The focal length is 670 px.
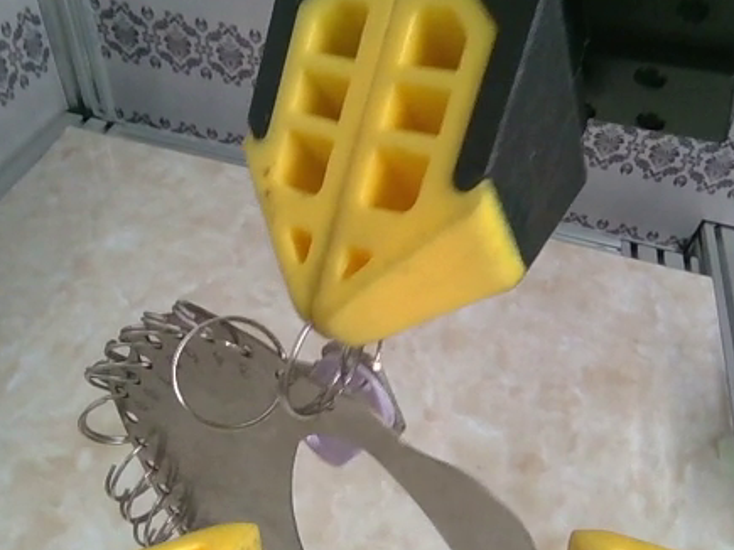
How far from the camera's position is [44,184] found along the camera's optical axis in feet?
2.238

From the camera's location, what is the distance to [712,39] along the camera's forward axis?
0.410ft

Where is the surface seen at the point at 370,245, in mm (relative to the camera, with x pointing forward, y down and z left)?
(113, -5, -1)

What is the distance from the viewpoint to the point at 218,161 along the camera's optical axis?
73.1 centimetres

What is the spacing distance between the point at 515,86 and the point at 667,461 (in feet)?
1.618

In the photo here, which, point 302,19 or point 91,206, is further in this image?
point 91,206

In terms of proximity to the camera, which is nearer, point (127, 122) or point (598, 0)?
point (598, 0)

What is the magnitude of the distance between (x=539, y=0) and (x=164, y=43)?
734 millimetres

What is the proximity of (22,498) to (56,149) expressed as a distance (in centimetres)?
40.0

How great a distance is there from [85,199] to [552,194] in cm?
62.7

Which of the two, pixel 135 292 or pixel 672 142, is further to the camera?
pixel 672 142

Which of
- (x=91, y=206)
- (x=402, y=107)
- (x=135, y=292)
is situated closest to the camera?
(x=402, y=107)

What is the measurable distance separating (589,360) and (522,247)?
1.605ft

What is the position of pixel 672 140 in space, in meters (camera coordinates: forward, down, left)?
(0.675, -0.139, -0.316)

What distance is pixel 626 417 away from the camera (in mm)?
534

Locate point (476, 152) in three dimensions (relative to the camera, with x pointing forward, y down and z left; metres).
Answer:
(0.104, -0.019, -0.017)

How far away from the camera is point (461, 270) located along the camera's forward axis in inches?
4.60

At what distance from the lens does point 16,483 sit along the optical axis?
461 mm

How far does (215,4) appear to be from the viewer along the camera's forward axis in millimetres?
712

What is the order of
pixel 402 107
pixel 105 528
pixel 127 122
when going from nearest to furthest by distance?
pixel 402 107
pixel 105 528
pixel 127 122

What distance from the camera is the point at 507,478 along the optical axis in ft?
1.603

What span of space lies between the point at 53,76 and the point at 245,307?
393 millimetres

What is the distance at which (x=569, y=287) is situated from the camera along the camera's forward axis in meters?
0.639
